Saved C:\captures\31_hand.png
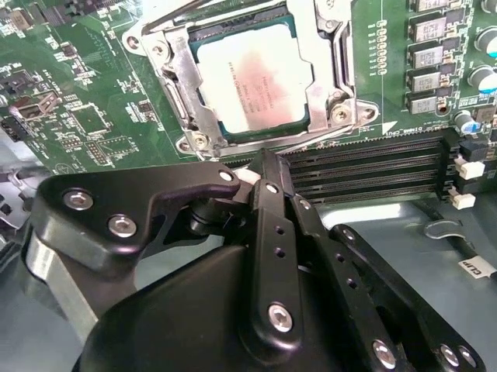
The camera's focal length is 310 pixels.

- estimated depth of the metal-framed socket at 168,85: 140 mm.
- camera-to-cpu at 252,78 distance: 131 mm.
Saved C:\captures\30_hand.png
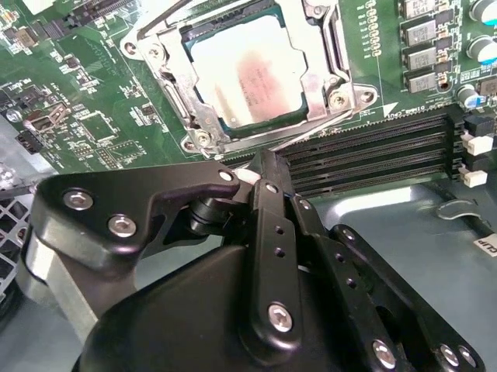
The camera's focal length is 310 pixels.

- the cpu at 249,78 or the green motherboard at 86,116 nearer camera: The cpu.
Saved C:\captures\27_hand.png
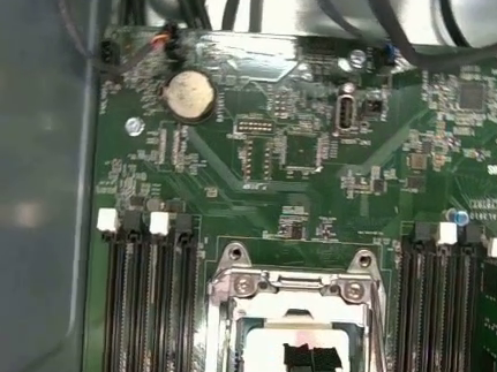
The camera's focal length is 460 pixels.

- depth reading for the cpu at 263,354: 187 mm.
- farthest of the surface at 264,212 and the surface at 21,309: The surface at 264,212.
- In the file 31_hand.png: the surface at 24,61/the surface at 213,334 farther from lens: The surface at 24,61.
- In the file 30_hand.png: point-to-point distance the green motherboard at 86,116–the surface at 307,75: 120 mm.
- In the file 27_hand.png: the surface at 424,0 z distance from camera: 212 mm.
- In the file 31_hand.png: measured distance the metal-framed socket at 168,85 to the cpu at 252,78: 39 mm.
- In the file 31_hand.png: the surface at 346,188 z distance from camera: 174 mm.
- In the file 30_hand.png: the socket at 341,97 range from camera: 140 mm.
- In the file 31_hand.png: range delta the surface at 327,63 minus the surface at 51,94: -28 mm.
